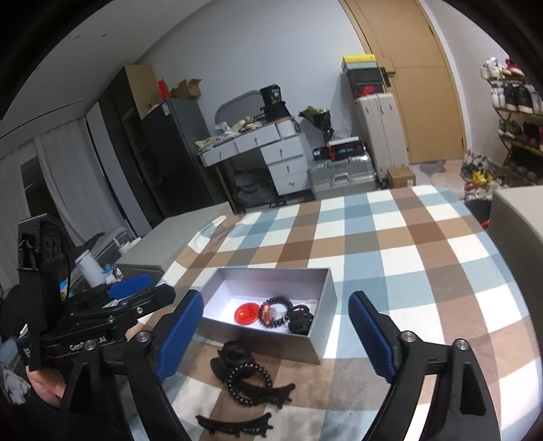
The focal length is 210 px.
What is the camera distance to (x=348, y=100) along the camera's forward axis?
1.58 metres

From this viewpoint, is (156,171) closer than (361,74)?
No

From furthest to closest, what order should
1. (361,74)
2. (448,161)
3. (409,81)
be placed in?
(448,161) > (409,81) > (361,74)

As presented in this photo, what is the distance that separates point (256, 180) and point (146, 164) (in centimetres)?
143.8

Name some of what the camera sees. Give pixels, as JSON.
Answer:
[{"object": "long black hair clip", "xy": [234, 424]}]

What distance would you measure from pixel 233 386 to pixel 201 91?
256.4cm

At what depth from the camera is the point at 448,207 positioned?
33.2 centimetres

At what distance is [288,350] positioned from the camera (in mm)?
196

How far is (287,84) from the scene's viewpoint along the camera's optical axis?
163.0 centimetres

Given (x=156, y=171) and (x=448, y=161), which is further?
(x=156, y=171)

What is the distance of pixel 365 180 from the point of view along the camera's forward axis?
1.30 meters

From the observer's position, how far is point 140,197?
2400 mm

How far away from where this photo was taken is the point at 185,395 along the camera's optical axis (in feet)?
0.64

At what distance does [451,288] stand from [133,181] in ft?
10.20

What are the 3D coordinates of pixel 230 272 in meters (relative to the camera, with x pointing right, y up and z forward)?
(-0.071, -0.058, 0.315)

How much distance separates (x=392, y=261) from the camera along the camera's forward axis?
0.29 meters

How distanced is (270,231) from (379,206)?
27.1cm

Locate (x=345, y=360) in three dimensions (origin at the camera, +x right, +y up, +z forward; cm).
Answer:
(7.4, -13.6, 18.9)
